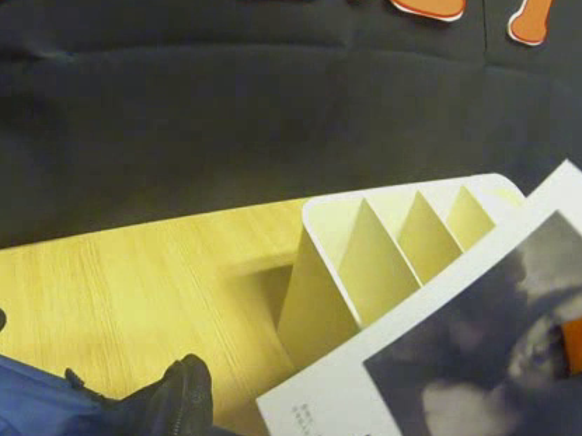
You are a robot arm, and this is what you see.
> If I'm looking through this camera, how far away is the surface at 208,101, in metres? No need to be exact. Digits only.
0.53
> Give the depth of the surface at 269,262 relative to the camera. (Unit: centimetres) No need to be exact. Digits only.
67
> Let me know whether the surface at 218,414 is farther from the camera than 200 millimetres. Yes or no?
Yes
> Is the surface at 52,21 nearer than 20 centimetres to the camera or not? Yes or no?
No
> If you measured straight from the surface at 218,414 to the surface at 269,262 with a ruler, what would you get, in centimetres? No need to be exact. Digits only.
28
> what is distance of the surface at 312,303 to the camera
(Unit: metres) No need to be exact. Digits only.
0.47
